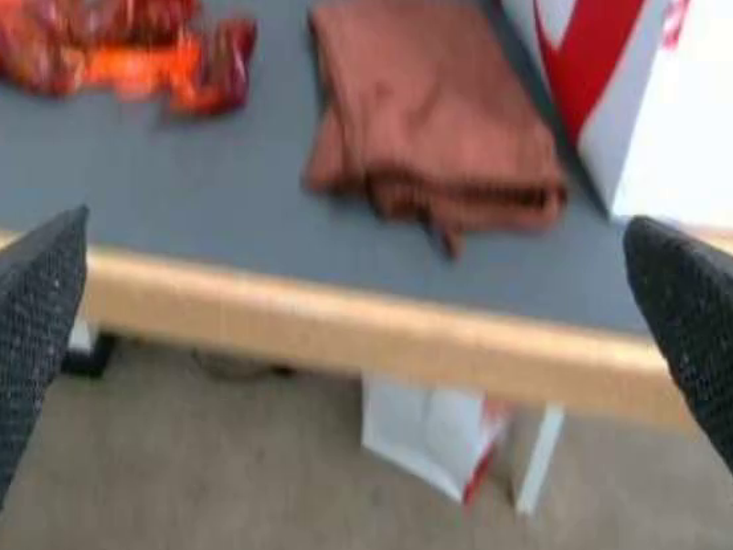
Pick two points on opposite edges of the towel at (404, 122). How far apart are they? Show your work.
True size ≈ 11.2 cm
Edges: (322, 120), (551, 128)
Size in the image = sqrt((551 - 322)^2 + (128 - 120)^2) = 229 px
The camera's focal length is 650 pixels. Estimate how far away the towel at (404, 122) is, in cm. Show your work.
Depth = focal length * true size / size in the image = 650 * 11.2 / 229 = 31.8 cm
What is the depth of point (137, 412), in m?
1.187
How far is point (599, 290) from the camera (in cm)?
27.4
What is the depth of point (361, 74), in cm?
34.0
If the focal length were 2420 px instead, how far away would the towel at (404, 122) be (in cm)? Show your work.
Depth = focal length * true size / size in the image = 2420 * 11.2 / 229 = 118.4 cm
